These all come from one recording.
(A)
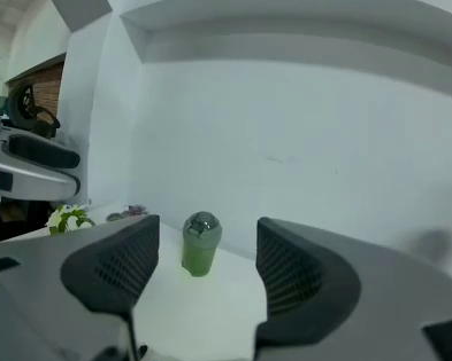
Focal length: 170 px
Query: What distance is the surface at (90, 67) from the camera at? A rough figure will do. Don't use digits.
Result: forty-three centimetres
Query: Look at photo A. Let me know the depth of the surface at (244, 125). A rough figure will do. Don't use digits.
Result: forty-nine centimetres
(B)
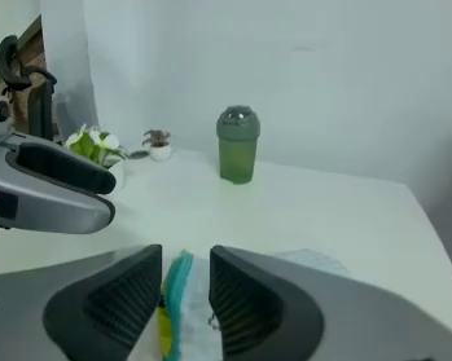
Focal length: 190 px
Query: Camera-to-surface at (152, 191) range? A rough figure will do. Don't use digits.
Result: thirty-nine centimetres
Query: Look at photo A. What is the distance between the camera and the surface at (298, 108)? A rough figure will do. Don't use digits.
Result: forty-three centimetres
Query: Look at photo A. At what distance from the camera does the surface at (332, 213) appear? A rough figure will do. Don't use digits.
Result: forty-eight centimetres
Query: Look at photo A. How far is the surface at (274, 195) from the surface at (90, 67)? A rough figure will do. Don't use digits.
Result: seventy-eight centimetres
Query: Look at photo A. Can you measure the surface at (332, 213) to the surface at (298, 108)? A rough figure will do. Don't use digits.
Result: thirty-one centimetres
